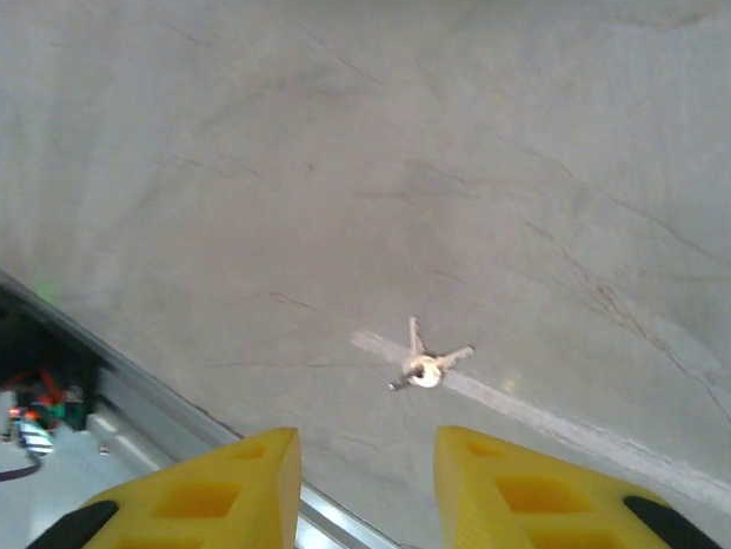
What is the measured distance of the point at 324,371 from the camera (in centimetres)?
23.8

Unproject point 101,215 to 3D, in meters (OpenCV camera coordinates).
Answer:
(-0.198, -0.045, 0.342)

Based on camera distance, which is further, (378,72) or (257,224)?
(257,224)

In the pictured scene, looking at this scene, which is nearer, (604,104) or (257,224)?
(604,104)

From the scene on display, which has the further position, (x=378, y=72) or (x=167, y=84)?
(x=167, y=84)

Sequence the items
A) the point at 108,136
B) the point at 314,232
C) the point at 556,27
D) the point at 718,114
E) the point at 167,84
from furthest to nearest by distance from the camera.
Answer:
the point at 108,136
the point at 167,84
the point at 314,232
the point at 556,27
the point at 718,114

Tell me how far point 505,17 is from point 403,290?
11.7 cm

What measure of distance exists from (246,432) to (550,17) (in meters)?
0.256

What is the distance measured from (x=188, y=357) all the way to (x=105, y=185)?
0.487 ft

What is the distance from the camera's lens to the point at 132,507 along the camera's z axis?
0.063 metres

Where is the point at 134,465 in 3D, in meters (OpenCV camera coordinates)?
(-0.171, 0.142, 0.338)

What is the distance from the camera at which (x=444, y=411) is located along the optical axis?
0.204 m

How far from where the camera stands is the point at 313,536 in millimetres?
247

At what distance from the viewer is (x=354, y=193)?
22.1 centimetres

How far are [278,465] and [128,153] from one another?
0.308 m

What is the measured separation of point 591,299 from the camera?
0.556 ft

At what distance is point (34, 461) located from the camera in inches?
16.86

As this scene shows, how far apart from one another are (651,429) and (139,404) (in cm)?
31.7

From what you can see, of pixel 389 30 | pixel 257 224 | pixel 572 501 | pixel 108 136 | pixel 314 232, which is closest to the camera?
pixel 572 501

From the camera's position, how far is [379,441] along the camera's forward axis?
223 mm

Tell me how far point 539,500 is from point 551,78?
0.152 m

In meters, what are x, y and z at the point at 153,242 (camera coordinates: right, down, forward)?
(-0.143, -0.022, 0.310)

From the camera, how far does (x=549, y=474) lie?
71 millimetres
